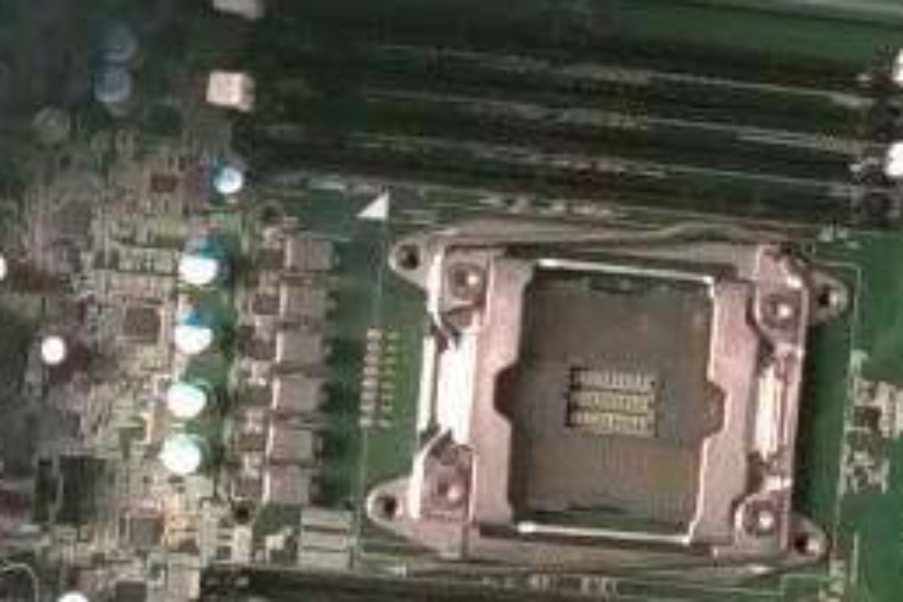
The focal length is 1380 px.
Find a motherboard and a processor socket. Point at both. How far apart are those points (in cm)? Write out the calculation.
Motherboard: pixel (526, 411), depth: about 30.9 cm
Processor socket: pixel (610, 376), depth: about 31.1 cm
Gap across the image: about 2.0 cm
Depth gap = 31.1 - 30.9 = 0.2 cm
Distance = sqrt(gap across the image^2 + depth gap^2) = sqrt(2.0^2 + 0.2^2) = 2.0 cm
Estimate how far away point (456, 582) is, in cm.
31.0
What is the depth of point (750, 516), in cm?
30.8
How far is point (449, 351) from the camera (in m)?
0.307
